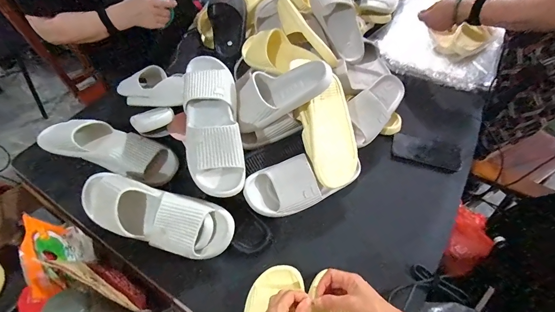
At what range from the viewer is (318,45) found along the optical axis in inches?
27.95

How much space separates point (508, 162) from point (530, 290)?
587mm

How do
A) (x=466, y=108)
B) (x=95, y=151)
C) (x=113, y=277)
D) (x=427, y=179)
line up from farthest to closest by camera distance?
(x=466, y=108) > (x=427, y=179) > (x=95, y=151) > (x=113, y=277)

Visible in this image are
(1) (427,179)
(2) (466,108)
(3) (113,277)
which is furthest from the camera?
(2) (466,108)

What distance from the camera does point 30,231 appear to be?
0.52 metres

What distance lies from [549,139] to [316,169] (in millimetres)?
1055

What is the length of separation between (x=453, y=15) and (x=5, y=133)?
247.8 cm

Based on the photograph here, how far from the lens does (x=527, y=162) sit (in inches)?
45.69

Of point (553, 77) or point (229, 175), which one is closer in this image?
point (229, 175)

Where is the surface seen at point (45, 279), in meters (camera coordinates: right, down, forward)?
(-0.375, 0.199, 0.470)

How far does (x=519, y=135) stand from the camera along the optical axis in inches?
37.81

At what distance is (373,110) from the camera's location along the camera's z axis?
691mm

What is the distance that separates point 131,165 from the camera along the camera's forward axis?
26.92 inches

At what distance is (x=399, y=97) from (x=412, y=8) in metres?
0.51

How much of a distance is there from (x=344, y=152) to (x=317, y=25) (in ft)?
1.49

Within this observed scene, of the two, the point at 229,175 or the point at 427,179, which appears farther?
the point at 427,179

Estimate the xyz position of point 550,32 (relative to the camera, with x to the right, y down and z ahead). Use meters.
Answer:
(0.666, -0.301, 0.710)

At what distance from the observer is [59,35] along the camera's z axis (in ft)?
2.46

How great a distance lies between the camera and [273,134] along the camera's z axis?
2.188ft

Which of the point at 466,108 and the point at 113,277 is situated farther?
the point at 466,108

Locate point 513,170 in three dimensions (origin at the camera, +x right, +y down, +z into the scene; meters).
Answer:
(0.964, 0.059, 1.191)

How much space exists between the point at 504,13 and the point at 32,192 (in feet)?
4.59

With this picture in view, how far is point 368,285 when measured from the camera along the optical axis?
0.46 m
